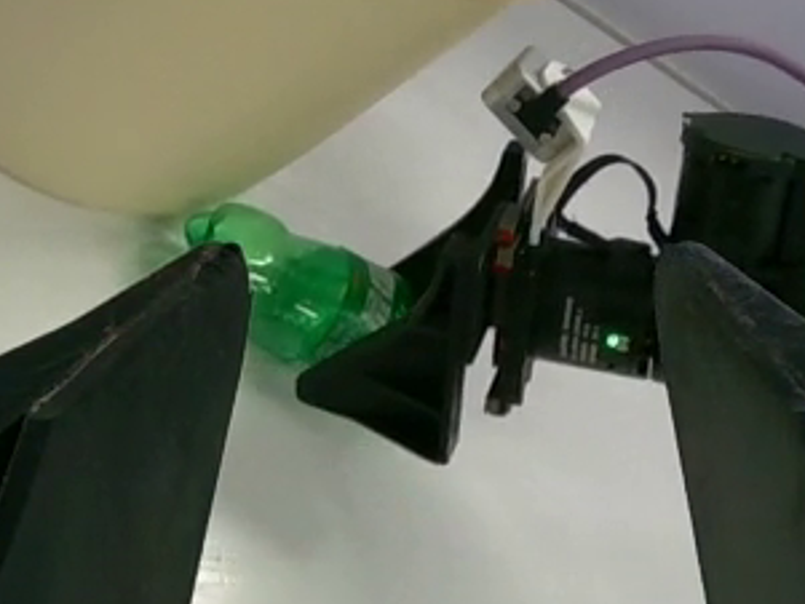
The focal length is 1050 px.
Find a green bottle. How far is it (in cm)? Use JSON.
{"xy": [324, 295], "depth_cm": 47.2}
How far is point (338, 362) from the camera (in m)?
0.45
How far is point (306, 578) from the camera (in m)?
0.46
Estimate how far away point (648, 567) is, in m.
0.62
